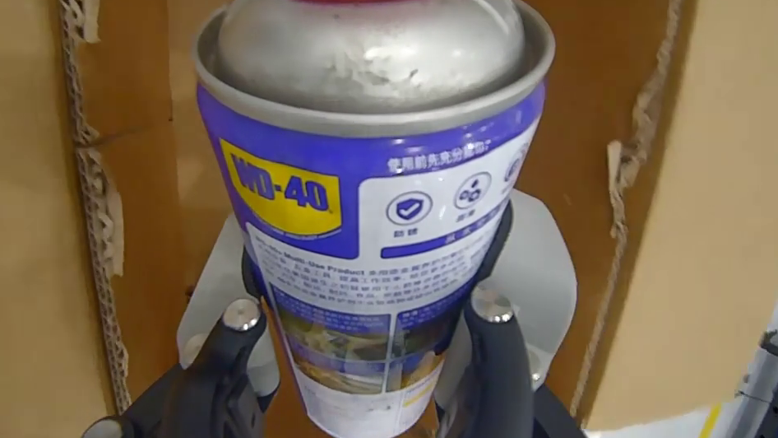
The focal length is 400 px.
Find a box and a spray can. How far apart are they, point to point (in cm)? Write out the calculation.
Box: at (34, 199), depth ≈ 11.6 cm
Spray can: at (371, 81), depth ≈ 5.7 cm
Difference across the image ≈ 10.0 cm
Depth difference = 11.6 − 5.7 = 5.9 cm
Straight-line distance = √(difference across the image² + depth difference²) = √(10.0² + 5.9²) = 11.6 cm
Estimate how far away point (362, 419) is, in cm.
12.5
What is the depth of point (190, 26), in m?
0.24
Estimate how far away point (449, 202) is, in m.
0.07
